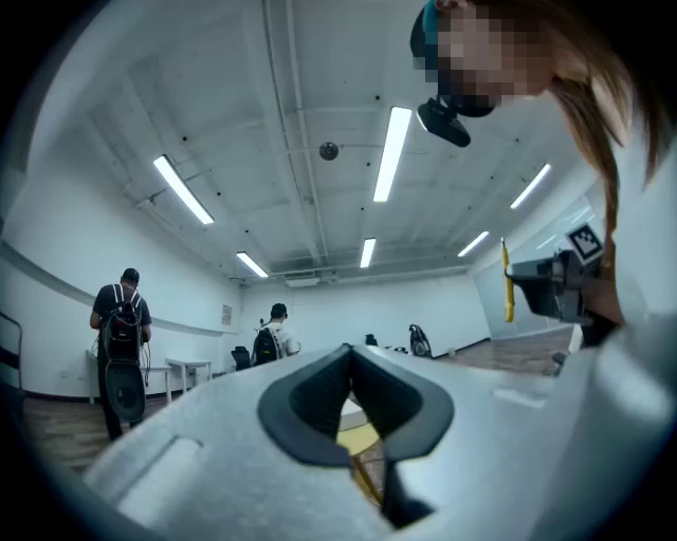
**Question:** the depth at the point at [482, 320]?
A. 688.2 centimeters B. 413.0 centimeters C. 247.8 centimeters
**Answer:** B

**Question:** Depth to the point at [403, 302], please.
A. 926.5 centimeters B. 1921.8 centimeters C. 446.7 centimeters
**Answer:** C

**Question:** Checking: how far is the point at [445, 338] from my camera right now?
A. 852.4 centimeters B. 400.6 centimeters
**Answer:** B

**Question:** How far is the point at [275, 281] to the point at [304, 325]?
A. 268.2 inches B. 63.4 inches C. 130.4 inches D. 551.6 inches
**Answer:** B

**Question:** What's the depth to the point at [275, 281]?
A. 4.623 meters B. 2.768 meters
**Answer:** A

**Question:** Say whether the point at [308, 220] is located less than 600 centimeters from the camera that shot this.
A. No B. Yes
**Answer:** B

